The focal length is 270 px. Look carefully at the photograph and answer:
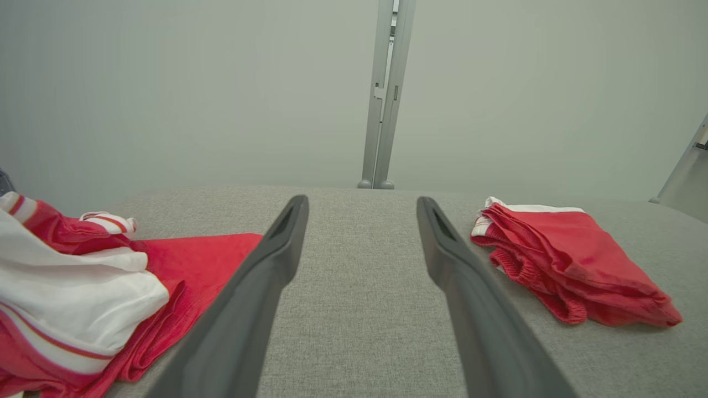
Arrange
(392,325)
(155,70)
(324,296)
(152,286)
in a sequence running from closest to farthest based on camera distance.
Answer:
(152,286) → (392,325) → (324,296) → (155,70)

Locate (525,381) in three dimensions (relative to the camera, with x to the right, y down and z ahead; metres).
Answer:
(0.032, 0.036, 0.048)

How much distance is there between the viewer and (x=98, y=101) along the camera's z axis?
62.4 cm

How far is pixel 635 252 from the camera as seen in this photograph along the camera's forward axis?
34.6cm

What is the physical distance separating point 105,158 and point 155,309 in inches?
28.59

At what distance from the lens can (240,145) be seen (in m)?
0.704

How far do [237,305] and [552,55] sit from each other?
2.824ft

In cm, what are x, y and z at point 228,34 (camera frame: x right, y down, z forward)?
(-27.3, -34.0, 58.8)

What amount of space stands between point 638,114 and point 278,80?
3.252 feet

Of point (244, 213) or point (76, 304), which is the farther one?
point (244, 213)

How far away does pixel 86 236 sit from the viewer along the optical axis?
188 millimetres

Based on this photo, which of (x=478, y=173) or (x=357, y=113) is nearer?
(x=357, y=113)

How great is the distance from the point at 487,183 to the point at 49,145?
1197mm

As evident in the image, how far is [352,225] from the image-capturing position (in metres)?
0.348

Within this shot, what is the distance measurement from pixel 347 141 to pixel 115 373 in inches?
24.57

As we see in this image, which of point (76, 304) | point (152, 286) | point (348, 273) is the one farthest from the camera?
point (348, 273)

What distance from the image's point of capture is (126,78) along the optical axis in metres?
0.608

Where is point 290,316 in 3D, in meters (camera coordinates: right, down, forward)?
(-0.053, 0.108, 0.227)

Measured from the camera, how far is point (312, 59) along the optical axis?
0.625 m

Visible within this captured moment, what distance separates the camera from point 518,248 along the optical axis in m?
0.265

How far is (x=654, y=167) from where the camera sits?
2.686ft

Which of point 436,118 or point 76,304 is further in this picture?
point 436,118

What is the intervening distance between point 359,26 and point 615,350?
0.667 meters
